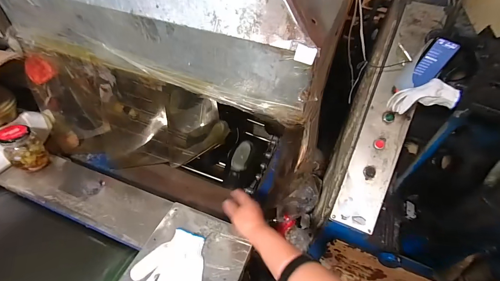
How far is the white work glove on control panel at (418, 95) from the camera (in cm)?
61.6
